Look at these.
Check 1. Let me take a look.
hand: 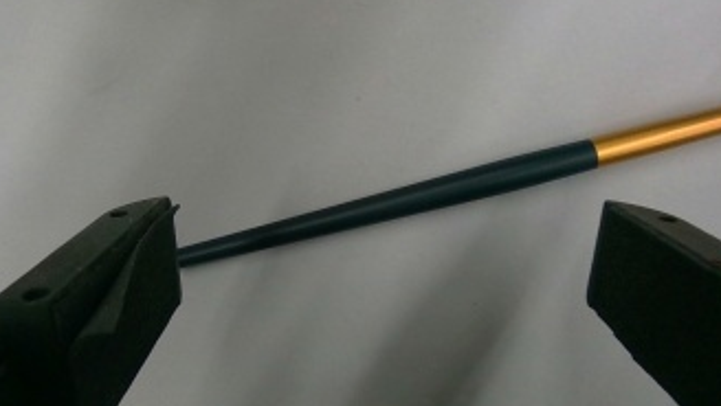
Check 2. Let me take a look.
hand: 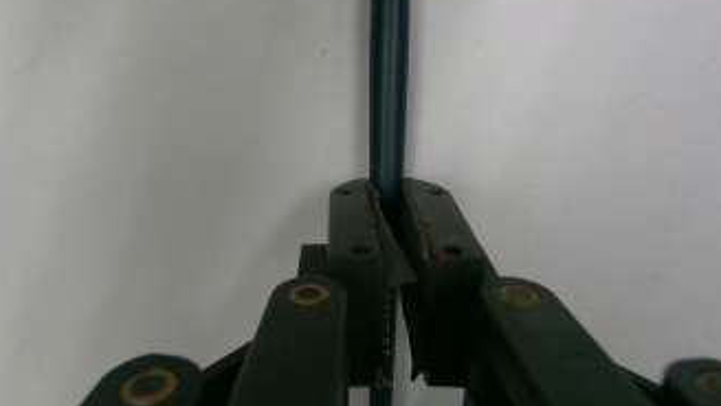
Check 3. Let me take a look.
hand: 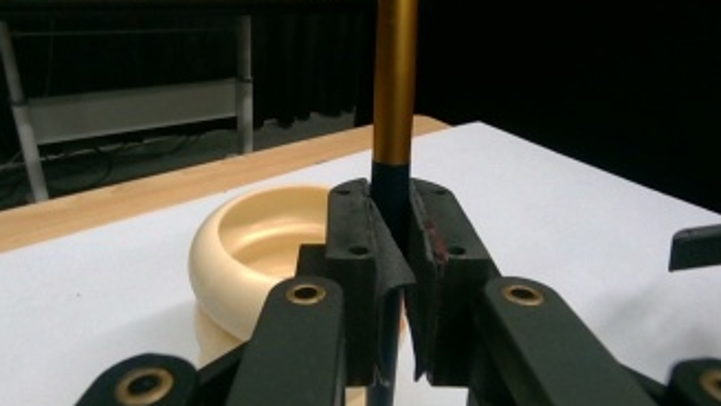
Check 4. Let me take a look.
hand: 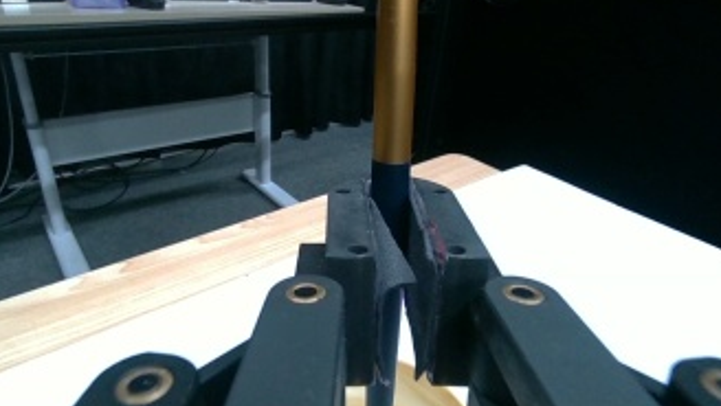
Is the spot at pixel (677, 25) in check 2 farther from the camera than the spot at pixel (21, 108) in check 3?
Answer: No.
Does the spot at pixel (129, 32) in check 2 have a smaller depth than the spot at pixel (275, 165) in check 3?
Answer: Yes.
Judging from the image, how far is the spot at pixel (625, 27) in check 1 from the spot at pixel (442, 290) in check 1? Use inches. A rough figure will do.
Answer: 3 inches.
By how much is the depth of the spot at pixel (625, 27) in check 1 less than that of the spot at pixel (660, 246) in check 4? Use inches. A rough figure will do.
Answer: 14 inches.
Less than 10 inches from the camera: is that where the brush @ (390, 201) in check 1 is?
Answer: Yes.
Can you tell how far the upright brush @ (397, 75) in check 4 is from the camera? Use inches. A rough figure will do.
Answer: 4 inches.
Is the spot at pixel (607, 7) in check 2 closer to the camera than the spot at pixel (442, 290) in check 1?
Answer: Yes.
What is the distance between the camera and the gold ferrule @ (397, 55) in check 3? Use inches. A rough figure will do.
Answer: 4 inches.
